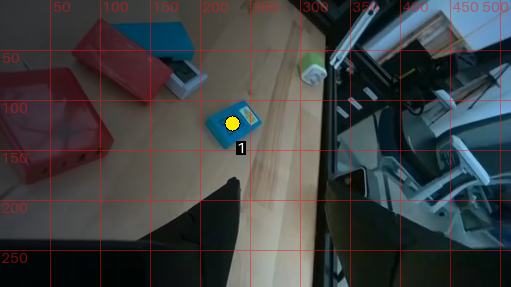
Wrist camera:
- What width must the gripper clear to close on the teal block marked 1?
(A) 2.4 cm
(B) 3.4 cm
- B
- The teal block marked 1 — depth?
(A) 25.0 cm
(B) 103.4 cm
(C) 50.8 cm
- A
